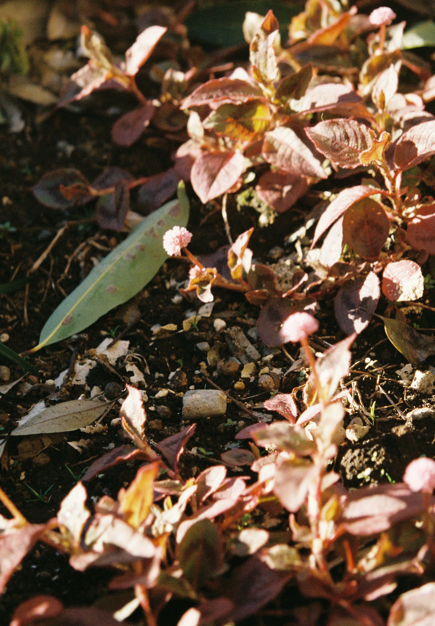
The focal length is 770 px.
Operator: Which sits further from the lens, the reddish leaf located at (380, 507) or the gray stone located at (204, 404)?
Robot: It's the gray stone.
Operator: Range to the twig located at (232, 399)? Round it.
Robot: I'd say 24 cm.
Operator: Please estimate how far the orange-tinted leaf located at (222, 93) lies from the twig located at (232, 399). Round it.
Robot: Around 10 cm.
